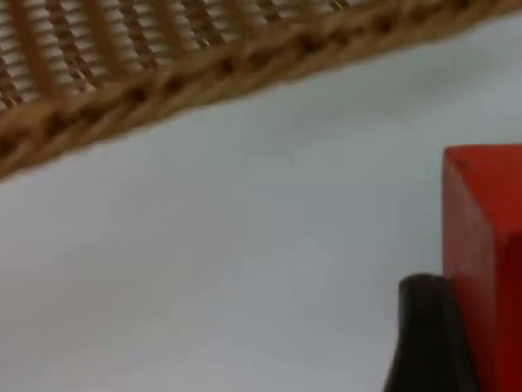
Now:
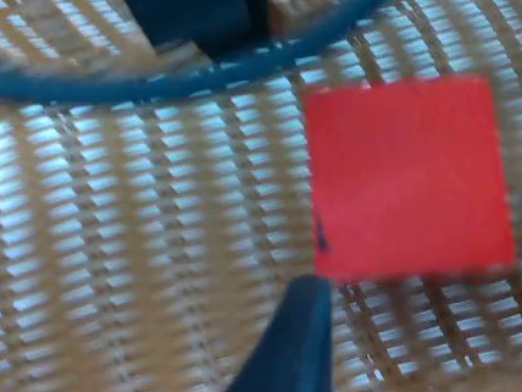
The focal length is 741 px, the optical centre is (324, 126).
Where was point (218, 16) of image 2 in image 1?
out of view
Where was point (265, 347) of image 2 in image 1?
on the gripper
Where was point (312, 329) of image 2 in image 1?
on the gripper
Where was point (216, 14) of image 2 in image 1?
out of view
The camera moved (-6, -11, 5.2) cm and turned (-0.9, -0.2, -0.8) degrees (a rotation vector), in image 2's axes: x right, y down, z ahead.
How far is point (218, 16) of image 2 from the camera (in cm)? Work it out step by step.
Same point in image 1: out of view, so can't triangulate
Depth ~ 15.3 cm
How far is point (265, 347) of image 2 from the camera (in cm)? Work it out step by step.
Same point in image 1: it moves with the camera, so can't triangulate
Depth ~ 9.1 cm
